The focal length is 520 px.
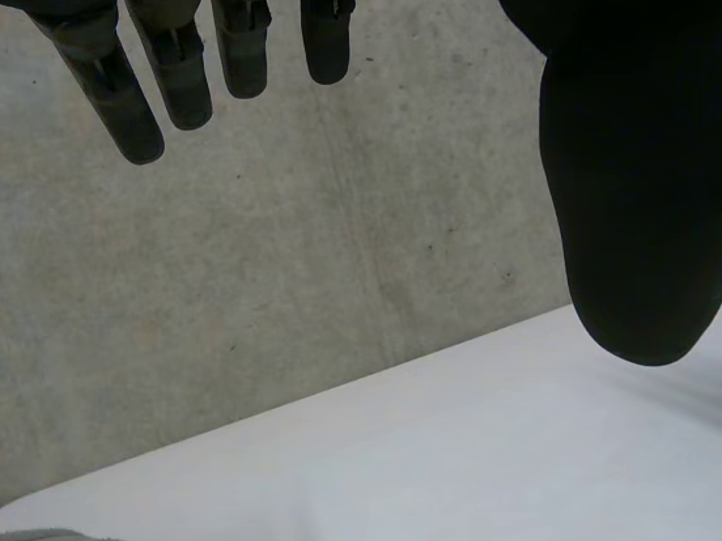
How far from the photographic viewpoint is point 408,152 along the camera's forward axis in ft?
2.385

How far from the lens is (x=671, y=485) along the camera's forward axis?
0.369 metres

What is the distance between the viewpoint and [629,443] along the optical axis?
1.403 ft

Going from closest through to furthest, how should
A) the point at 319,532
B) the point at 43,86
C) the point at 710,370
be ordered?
the point at 319,532, the point at 710,370, the point at 43,86

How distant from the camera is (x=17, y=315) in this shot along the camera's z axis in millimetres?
613

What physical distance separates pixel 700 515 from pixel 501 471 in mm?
143

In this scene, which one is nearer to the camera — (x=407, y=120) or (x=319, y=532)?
(x=319, y=532)

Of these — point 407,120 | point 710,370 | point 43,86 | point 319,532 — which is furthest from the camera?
point 407,120

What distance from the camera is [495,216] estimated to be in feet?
2.541

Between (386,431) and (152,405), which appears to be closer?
(386,431)

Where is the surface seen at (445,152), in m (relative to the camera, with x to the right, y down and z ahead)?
(0.120, -0.170, 0.742)

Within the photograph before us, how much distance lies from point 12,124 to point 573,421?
696mm

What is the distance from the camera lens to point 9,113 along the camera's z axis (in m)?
0.589

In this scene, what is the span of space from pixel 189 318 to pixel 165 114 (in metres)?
0.261

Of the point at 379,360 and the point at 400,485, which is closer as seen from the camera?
the point at 400,485

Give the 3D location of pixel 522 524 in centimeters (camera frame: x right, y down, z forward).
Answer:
(11.6, 18.3, 36.7)

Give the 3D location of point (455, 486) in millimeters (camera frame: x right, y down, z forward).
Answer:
(79, 182, 430)

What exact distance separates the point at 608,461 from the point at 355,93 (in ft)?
1.734

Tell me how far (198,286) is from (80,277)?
143 mm

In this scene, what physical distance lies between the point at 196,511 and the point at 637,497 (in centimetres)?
39.0

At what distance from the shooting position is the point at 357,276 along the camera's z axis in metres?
0.726

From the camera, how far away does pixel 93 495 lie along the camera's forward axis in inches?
23.20

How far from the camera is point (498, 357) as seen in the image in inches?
26.85
